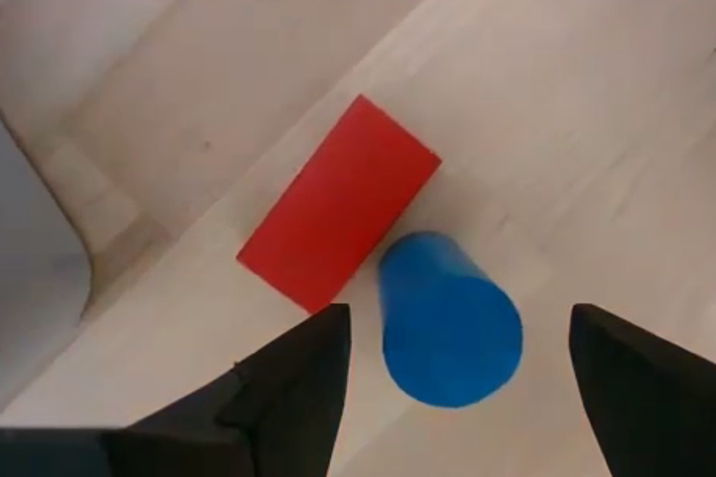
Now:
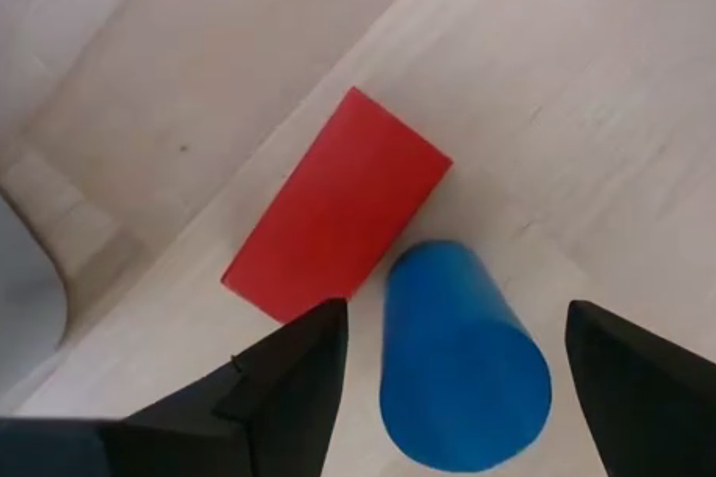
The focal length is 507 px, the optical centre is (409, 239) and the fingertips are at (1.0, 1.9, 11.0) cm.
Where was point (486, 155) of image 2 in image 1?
[471, 158]
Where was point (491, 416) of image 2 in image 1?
[473, 359]
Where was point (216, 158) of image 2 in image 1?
[235, 153]
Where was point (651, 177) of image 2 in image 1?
[608, 183]
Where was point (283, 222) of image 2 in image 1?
[293, 210]
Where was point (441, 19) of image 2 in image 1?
[439, 40]
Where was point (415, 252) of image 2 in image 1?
[405, 242]
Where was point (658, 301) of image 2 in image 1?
[617, 289]
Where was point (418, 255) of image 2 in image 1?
[408, 245]
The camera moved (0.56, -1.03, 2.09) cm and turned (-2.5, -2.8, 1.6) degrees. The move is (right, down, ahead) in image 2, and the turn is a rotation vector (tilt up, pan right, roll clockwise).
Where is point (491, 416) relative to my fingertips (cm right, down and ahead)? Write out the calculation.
Match in image 1: (473, 359)
Lens distortion: small
Corrected for the turn = (473, 359) rotated by (2.5, 2.8, -1.6) degrees = (501, 335)
Parallax in y = 335 - 416 = -81 px
Pixels from centre = 335 - 239 = 96 px
Depth = (focal length × move down - pixels from centre × move ahead) / parallax = (507 × (-1.03) - 96 × 2.09) / (-81) = (-522.21 - 200.64) / (-81) = -722.85 / (-81) = 8.9 cm
Right of the camera = (x - centre x) × depth / focal length = (491 - 409) × 8.9 / 507 = 1.4 cm
Down from the camera = (y - centre y) × depth / focal length = (416 - 239) × 8.9 / 507 = 3.1 cm
Offset = (right, down, depth) - fingertips = (1.4, 3.1, 8.9) - (1.0, 1.9, 11.0) = (0.4, 1.2, -2.1) cm
Between the fingers? yes
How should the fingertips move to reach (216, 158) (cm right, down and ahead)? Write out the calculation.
Match in image 1: (235, 153)
Lens distortion: small
Corrected for the turn = (235, 153) rotated by (2.5, 2.8, -1.6) degrees = (258, 136)
Parallax in x = 258 - 216 = 42 px
Pixels from centre = 258 - 409 = -151 px
Depth = (focal length × move right - pixels from centre × move ahead) / parallax = (507 × 0.56 - (-151) × 2.09) / 42 = (283.92 - (-315.59)) / 42 = 599.51 / 42 = 14.3 cm
Right of the camera = (x - centre x) × depth / focal length = (216 - 409) × 14.3 / 507 = -5.4 cm
Down from the camera = (y - centre y) × depth / focal length = (158 - 239) × 14.3 / 507 = -2.3 cm
Offset = (right, down, depth) - fingertips = (-5.4, -2.3, 14.3) - (1.0, 1.9, 11.0) = (-6.4, -4.2, 3.3) cm
Between the fingers? no
